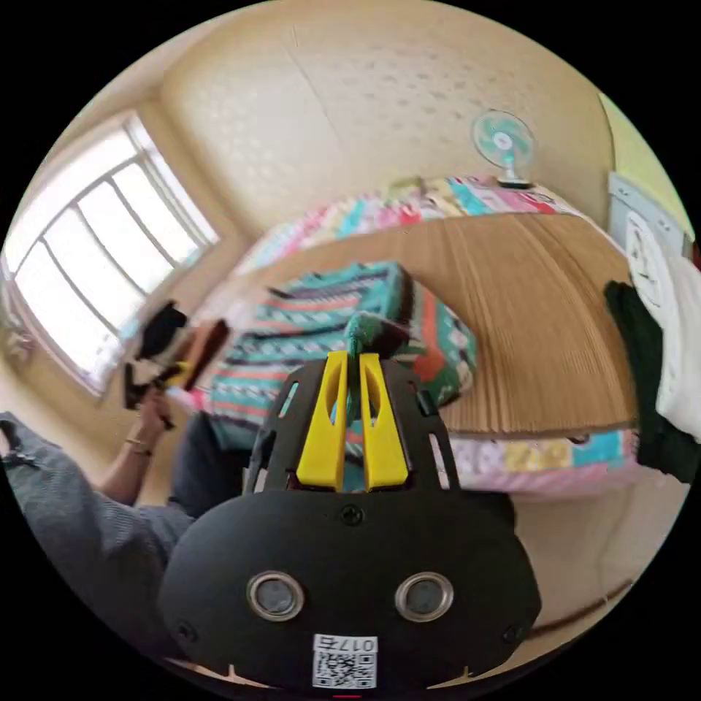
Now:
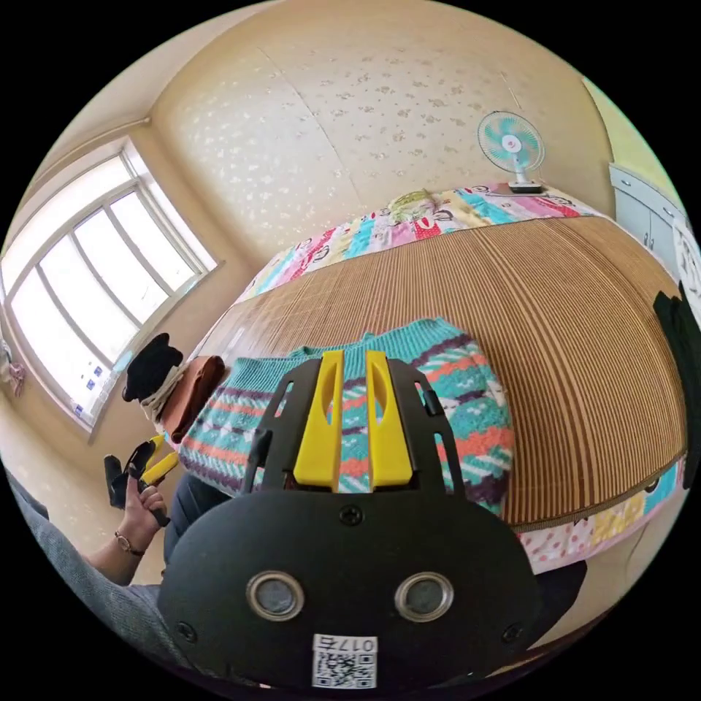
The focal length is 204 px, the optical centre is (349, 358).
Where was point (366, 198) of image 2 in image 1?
[360, 180]
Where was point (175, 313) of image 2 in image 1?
[180, 284]
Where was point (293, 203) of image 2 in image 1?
[292, 181]
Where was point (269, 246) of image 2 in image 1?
[267, 219]
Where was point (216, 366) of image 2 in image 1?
[222, 328]
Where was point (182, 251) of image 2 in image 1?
[185, 224]
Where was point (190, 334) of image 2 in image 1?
[192, 302]
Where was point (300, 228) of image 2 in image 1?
[297, 204]
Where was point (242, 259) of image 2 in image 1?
[241, 231]
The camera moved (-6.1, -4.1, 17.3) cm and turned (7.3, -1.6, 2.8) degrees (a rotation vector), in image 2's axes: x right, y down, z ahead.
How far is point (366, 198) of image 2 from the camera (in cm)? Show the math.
Same point in image 1: (360, 180)
Lens distortion: too large to triangulate
Estimated depth ≈ 141.8 cm
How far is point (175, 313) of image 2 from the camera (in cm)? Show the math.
Same point in image 1: (180, 284)
Lens distortion: too large to triangulate
Estimated depth ≈ 147.9 cm
